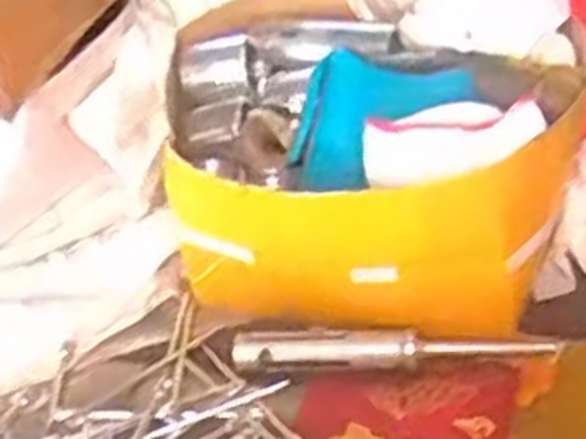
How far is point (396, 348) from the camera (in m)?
0.443
